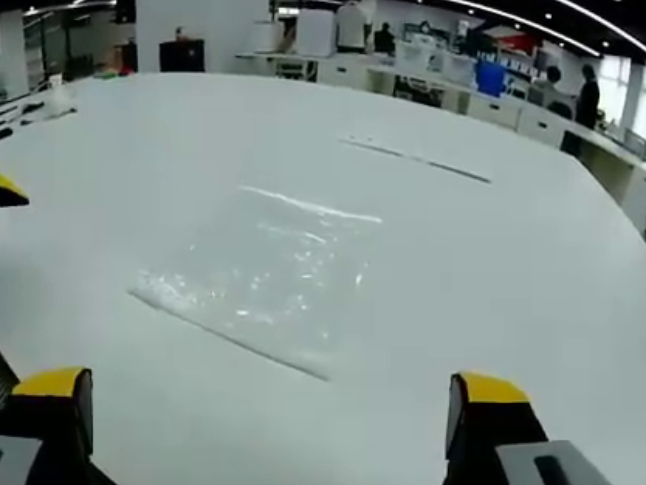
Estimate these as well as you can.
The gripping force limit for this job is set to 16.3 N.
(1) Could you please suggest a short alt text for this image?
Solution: Clear plastic on a white table
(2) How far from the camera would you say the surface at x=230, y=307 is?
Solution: 23.8 cm.
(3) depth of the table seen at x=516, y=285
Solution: 30.1 cm.
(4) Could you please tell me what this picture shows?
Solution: A clear plastic bag or sheet lies on a white table in front of a gripper with yellow-tipped black fingers.
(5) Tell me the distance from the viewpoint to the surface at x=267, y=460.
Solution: 15.1 cm.
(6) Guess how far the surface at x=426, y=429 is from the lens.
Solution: 17.6 cm.
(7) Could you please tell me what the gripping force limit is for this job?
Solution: The gripping force limit is 16.3 N.
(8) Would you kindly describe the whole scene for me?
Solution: A large white table fills most of the view, with a shiny transparent piece of plastic lying on it and a thin strip-like line farther back. Black and yellow gripper parts show at the edges of the picture. Behind the table is a room with white counters, assorted items, a blue container and some people near the windows.
